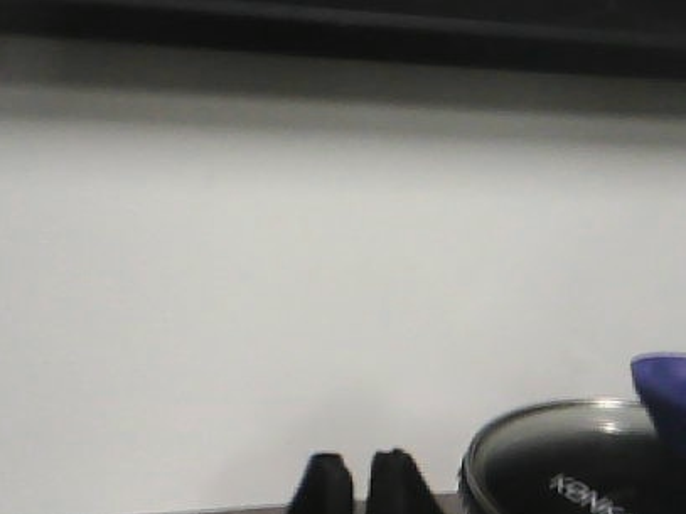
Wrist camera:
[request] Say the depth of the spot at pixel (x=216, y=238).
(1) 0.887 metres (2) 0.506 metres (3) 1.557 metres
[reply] 2
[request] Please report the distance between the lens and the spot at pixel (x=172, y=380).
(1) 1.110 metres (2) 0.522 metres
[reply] 2
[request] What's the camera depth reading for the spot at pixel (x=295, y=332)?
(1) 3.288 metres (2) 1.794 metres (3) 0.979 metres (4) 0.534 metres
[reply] 4
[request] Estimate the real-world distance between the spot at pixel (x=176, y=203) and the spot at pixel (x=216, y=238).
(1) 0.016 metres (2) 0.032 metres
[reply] 2
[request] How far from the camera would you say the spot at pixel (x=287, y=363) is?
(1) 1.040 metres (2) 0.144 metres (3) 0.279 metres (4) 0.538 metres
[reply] 4
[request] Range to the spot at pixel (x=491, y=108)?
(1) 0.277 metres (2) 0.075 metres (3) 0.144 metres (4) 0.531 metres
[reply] 4
